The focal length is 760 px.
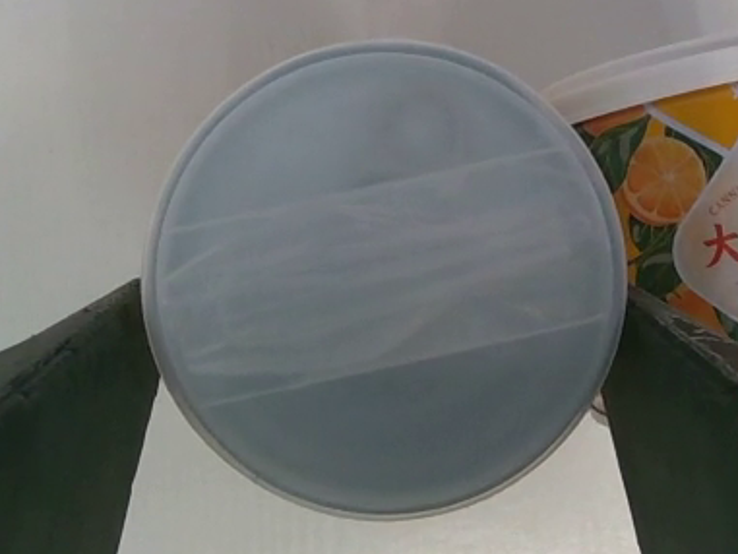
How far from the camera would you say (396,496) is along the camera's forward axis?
119mm

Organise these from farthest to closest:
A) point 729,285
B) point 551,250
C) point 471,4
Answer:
point 471,4
point 729,285
point 551,250

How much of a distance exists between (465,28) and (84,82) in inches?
4.12

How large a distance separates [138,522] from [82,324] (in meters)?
0.100

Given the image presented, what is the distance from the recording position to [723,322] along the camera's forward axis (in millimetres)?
139

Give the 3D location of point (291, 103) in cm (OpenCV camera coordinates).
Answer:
(-1.2, -2.8, 11.8)

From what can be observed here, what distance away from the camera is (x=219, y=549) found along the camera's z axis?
20.2cm

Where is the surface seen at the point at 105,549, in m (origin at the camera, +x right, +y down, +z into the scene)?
(-0.042, 0.043, 0.124)

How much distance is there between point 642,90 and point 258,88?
0.073 m

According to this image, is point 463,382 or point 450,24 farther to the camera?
point 450,24

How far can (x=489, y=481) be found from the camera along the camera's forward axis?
0.119 meters

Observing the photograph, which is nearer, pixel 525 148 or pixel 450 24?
pixel 525 148

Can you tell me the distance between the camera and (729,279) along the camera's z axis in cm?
13.8

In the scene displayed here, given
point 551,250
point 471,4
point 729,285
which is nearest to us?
point 551,250

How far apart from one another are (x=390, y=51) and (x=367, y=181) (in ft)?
0.072

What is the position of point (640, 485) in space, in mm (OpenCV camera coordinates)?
(44, 34, 124)

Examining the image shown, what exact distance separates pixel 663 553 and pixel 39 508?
0.088 m

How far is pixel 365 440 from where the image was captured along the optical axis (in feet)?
0.387

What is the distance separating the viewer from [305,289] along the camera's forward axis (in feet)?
0.382

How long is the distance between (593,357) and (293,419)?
47 millimetres

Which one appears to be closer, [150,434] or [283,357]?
[283,357]

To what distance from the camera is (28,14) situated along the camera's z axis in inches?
7.92

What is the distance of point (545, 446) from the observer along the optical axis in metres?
0.118
